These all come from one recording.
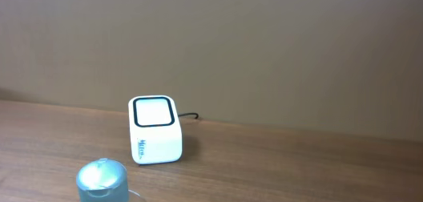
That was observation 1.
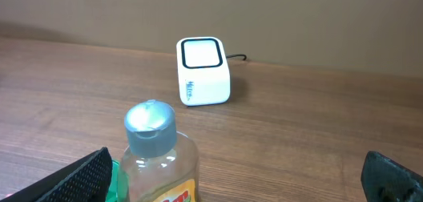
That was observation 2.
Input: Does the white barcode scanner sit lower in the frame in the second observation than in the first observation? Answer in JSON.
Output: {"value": "no"}
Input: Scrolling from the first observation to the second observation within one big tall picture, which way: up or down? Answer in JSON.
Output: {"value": "down"}
